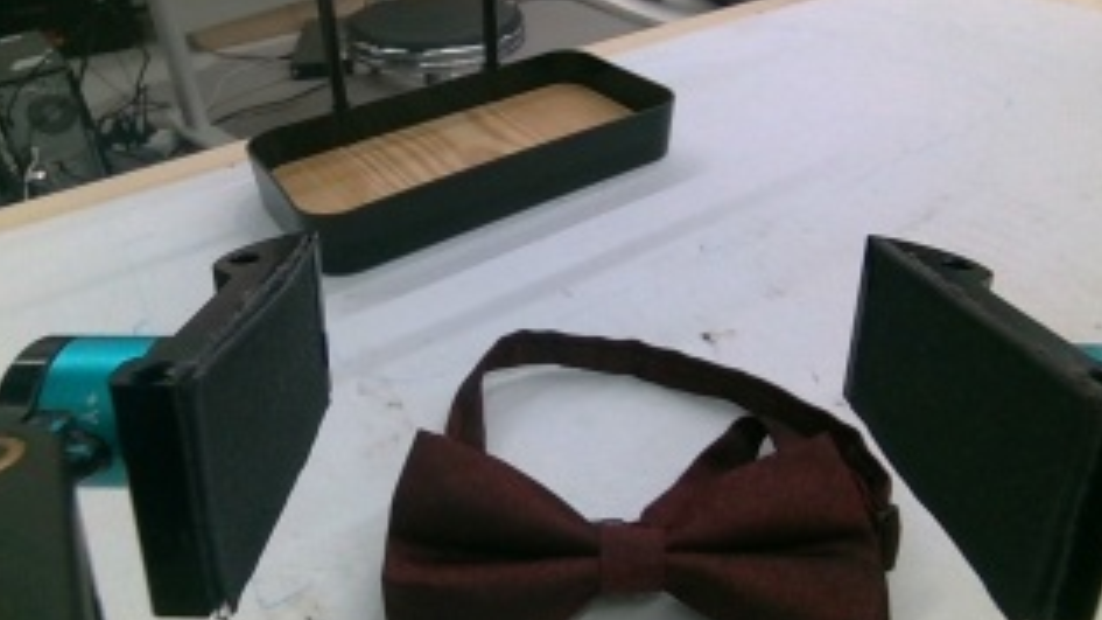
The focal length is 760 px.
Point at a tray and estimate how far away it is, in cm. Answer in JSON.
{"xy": [446, 134], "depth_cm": 40.8}
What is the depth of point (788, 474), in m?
0.194
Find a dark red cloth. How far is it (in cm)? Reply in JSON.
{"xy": [764, 541], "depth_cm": 18.6}
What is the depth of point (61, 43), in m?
2.422
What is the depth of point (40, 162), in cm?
144.4
